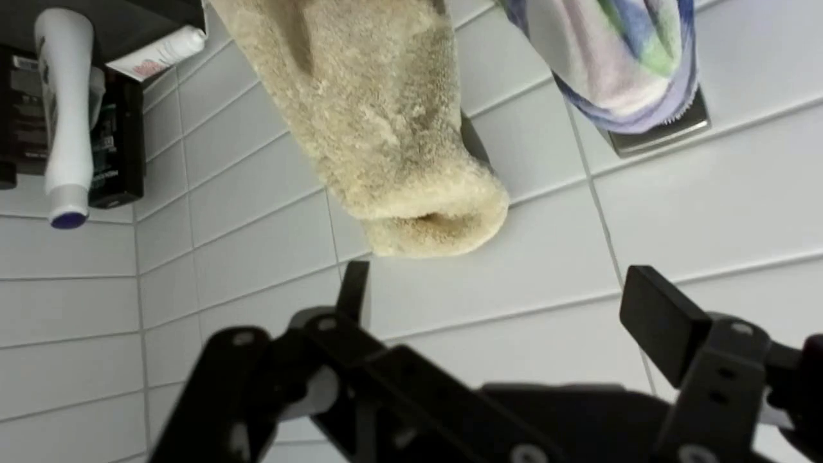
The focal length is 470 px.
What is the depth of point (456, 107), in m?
0.294
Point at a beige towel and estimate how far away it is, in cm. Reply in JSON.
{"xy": [379, 110], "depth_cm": 27.8}
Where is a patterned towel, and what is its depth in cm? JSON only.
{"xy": [633, 64], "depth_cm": 19.9}
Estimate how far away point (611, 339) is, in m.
0.284
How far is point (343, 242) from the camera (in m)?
0.411
